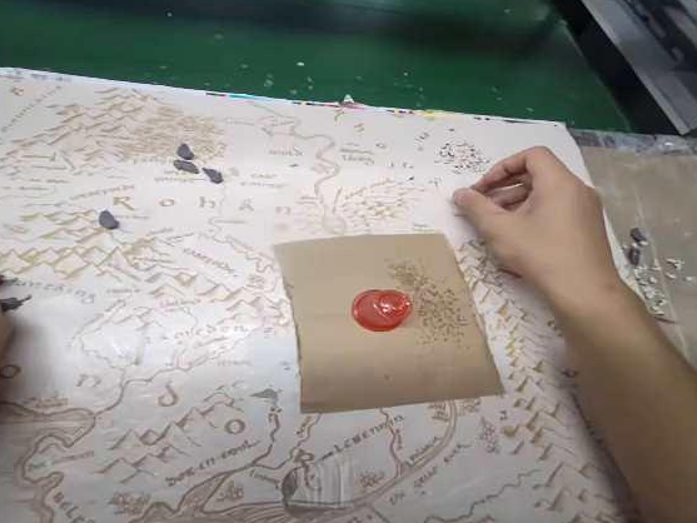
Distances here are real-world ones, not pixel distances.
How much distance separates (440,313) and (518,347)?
0.068m

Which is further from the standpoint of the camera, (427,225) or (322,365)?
(427,225)

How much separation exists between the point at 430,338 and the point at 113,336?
0.693ft

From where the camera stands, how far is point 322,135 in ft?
1.130

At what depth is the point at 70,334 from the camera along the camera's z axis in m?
0.239

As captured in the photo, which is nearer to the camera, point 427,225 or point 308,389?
point 308,389

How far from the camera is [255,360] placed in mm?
259

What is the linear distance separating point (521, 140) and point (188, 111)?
1.067 ft

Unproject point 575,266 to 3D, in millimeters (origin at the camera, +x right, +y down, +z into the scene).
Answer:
(138, 3, 256)

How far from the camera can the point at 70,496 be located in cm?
21.0

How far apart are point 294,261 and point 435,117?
0.816 feet

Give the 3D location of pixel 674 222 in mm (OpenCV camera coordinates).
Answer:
(315, -52, 408)

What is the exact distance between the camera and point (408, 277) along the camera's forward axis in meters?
0.302

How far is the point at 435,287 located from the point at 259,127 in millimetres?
235

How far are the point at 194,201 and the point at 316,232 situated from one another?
0.101 meters

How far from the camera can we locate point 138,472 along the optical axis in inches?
8.73

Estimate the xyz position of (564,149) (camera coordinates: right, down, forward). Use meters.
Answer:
(0.220, -0.153, 0.411)

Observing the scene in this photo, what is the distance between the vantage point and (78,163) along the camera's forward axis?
0.918 feet

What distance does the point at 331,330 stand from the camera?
0.275m

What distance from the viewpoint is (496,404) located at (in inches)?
11.26
